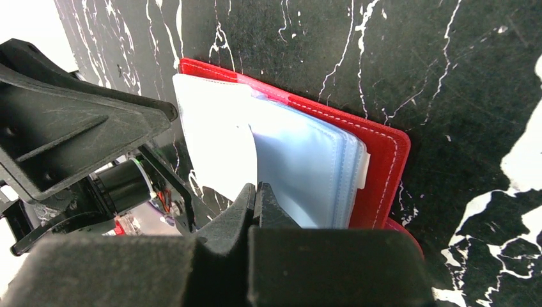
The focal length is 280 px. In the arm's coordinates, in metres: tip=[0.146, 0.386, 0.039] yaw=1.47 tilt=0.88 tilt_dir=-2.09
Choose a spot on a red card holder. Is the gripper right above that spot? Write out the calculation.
Red card holder: pixel (387, 141)
Going straight down, the gripper lands at: (287, 171)
Gap right in the picture: about 0.054 m
Gap up in the picture: about 0.043 m
Picture right, in the arm's axes = (cos(yaw), sin(yaw)) = (cos(1.47), sin(1.47)) = (0.101, 0.995)
Picture up, in the arm's axes = (-sin(yaw), cos(yaw)) = (-0.995, 0.101)
Move = gap right * picture right + gap up * picture up = 0.054 * (0.101, 0.995) + 0.043 * (-0.995, 0.101) = (-0.037, 0.058) m
Goal = tip + move = (0.146, 0.386) + (-0.037, 0.058) = (0.109, 0.444) m
Length of the move = sqrt((-0.037)^2 + 0.058^2) = 0.069 m
Lined up (within 0.02 m)? 0.069 >= 0.02, so no
